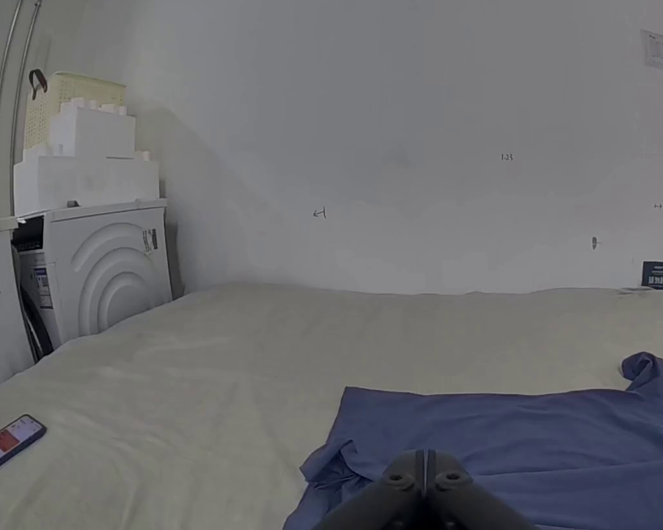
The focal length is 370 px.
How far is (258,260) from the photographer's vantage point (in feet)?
4.570

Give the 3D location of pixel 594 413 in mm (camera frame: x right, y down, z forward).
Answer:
(352, 205, 382)

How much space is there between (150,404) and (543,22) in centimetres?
154.6

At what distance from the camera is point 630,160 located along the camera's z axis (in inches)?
37.94

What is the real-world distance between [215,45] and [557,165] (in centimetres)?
138.5

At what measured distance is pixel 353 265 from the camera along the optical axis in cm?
129.4

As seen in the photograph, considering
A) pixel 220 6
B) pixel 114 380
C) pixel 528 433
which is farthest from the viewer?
pixel 220 6

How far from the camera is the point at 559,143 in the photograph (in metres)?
1.036

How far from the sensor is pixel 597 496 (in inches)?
9.83

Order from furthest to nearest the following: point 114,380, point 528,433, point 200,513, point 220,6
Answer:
1. point 220,6
2. point 114,380
3. point 528,433
4. point 200,513

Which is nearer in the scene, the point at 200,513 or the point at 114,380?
the point at 200,513

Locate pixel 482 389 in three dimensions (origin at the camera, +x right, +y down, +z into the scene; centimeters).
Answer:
(22.8, 19.3, 50.9)

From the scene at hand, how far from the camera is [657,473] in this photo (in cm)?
24.5

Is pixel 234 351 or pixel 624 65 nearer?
pixel 234 351

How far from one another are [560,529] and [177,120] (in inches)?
66.02

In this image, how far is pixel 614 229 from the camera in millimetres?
1018

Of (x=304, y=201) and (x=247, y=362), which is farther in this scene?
(x=304, y=201)

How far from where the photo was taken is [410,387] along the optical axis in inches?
21.18

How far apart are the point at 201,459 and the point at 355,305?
27.44 inches

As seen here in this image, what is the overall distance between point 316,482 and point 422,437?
0.477ft

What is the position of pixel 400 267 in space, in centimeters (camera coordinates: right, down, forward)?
(23.6, 0.8, 125.1)

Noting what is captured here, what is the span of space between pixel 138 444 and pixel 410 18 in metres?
1.394

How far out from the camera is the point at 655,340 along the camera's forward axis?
0.574 metres
